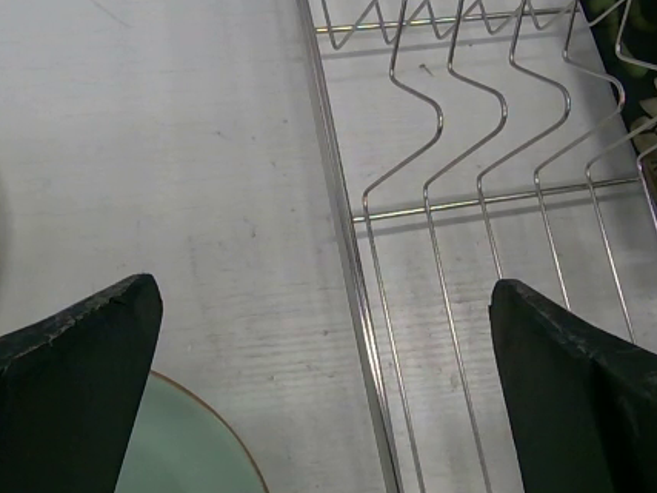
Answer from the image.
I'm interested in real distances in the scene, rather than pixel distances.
The spot at (534, 73) and the spot at (51, 482) sit about 33.8 centimetres from each other.
The spot at (463, 16) appears at a camera distance of 36.0 centimetres.
The spot at (463, 16) and the spot at (351, 430) sit about 24.8 centimetres from each other.
